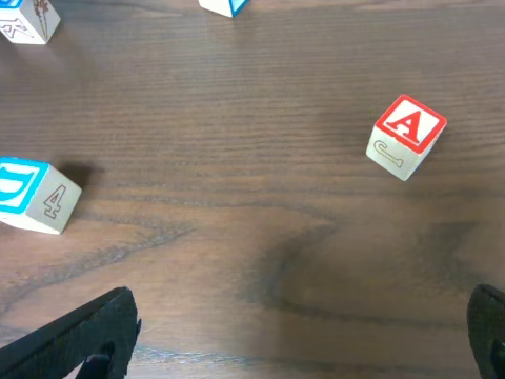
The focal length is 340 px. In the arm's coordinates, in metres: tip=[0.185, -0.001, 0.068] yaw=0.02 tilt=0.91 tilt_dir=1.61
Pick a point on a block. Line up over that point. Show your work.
Block: pixel (27, 195)
Going straight down, the gripper lands at: (300, 336)
Error right in the picture ≈ -0.135 m
Error up in the picture ≈ 0.062 m
Picture right, in the arm's axes = (cos(yaw), sin(yaw)) = (cos(0.02), sin(0.02)) = (1.000, 0.020)
Picture up, in the arm's axes = (-sin(yaw), cos(yaw)) = (-0.020, 1.000)
Move = error right · picture right + error up · picture up = -0.135 · (1.000, 0.020) + 0.062 · (-0.020, 1.000) = (-0.136, 0.059) m
New position = tip + move = (0.185, -0.001) + (-0.136, 0.059) = (0.049, 0.058) m
Distance to move = √((-0.136)² + 0.059²) = 0.148 m
Lined up to begin with (within 0.02 m)? 0.148 ≥ 0.02, so no
